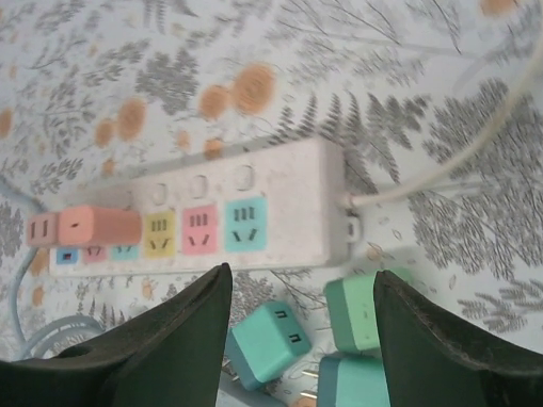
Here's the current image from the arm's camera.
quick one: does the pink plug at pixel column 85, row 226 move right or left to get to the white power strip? Right
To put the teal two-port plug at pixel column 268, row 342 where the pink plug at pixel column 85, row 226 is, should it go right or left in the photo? Left
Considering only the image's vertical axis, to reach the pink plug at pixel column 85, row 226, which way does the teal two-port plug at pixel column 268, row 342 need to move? Up
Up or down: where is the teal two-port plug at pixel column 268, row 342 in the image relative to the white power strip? Down
